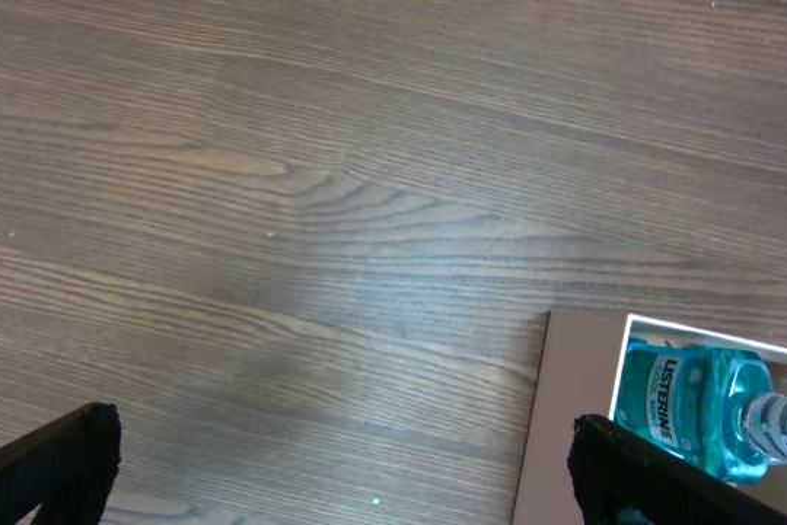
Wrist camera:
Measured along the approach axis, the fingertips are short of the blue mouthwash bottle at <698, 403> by 14 centimetres.
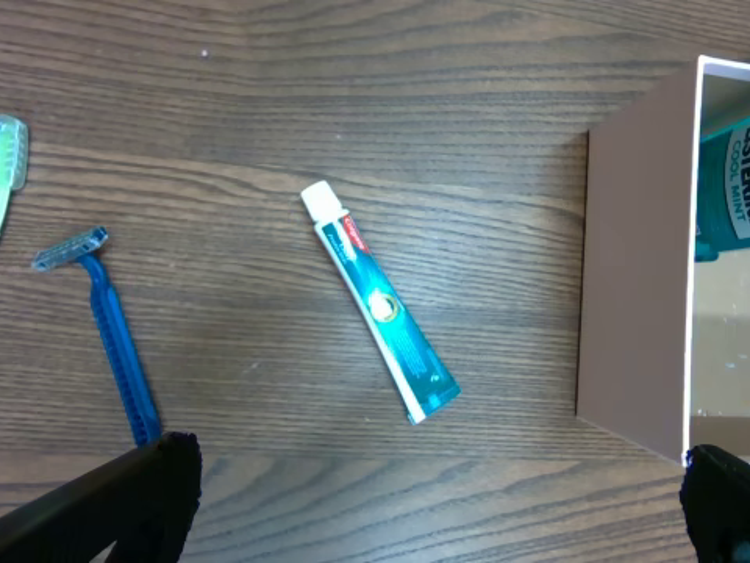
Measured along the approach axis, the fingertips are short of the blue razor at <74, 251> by 16 centimetres.
